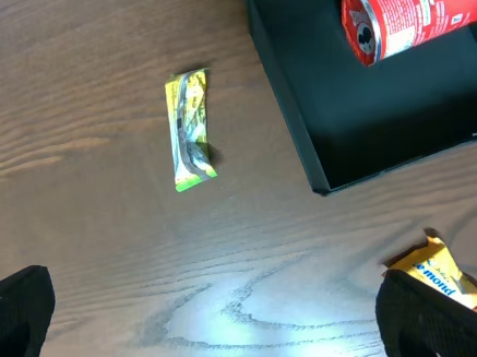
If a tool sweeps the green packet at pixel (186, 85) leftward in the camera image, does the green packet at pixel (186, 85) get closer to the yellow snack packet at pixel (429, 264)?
no
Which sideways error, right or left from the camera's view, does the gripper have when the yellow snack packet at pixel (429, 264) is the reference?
left
